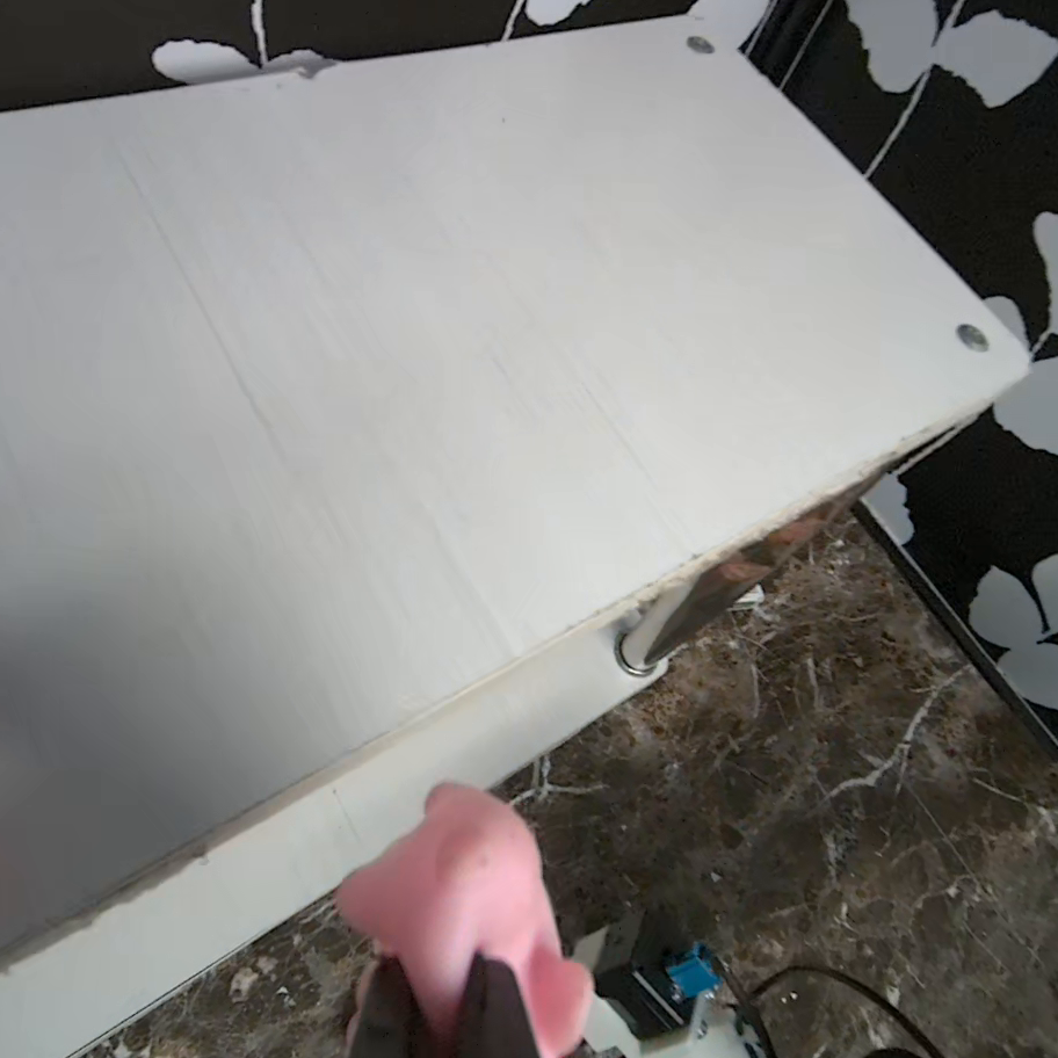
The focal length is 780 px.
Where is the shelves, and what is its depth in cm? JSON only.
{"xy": [323, 333], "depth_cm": 21.1}
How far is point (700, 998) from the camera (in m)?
0.296
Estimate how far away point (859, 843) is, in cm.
56.2
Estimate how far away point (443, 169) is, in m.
0.254
